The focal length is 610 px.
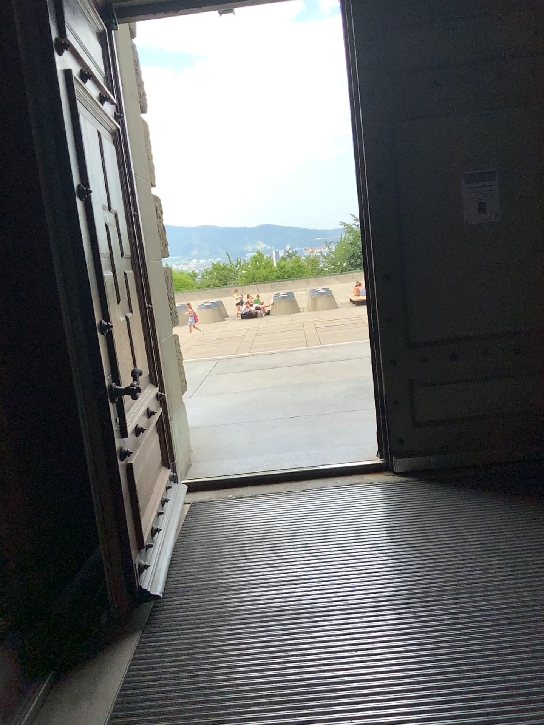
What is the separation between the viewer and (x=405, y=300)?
366 centimetres

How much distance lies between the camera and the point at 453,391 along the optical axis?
374cm

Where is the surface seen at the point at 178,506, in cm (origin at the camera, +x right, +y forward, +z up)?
(-56, 359, -87)

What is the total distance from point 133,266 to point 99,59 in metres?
1.05

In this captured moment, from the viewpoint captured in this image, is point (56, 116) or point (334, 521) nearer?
point (56, 116)

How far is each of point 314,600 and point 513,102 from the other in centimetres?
289

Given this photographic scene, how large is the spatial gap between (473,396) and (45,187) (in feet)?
8.91

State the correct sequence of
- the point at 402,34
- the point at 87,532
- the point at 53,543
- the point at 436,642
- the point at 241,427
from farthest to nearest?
1. the point at 241,427
2. the point at 402,34
3. the point at 87,532
4. the point at 53,543
5. the point at 436,642

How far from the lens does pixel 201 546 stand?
3.10m

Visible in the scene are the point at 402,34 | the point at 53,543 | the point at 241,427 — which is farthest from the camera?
the point at 241,427

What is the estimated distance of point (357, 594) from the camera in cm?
251

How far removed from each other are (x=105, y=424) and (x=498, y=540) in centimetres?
186

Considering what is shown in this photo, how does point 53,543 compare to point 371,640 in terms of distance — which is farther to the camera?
point 53,543

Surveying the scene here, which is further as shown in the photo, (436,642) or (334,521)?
(334,521)

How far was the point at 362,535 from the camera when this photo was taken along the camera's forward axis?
3023mm

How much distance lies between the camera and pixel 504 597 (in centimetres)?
237

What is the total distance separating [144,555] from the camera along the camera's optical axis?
269 centimetres

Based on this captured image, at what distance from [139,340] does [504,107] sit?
2.45 m

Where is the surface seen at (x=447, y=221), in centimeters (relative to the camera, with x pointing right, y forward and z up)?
(103, 356, 82)

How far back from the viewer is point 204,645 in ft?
7.51

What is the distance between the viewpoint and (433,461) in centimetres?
378

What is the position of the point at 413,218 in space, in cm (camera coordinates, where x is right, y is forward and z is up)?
(83, 357, 84)

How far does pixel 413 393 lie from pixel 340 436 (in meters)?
0.91
